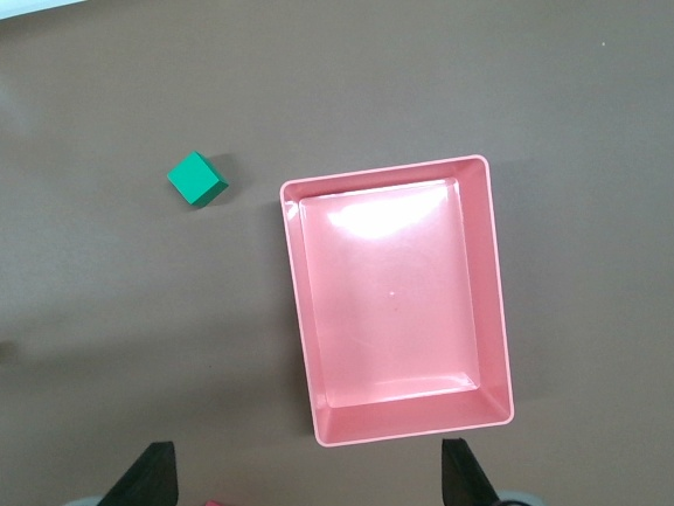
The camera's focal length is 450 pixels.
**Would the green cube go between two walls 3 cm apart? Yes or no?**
no

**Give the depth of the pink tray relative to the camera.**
61.9 cm

